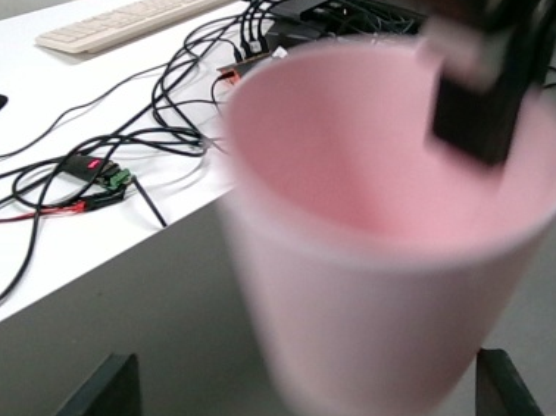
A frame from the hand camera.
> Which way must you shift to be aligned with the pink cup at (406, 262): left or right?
Confirmed: right.
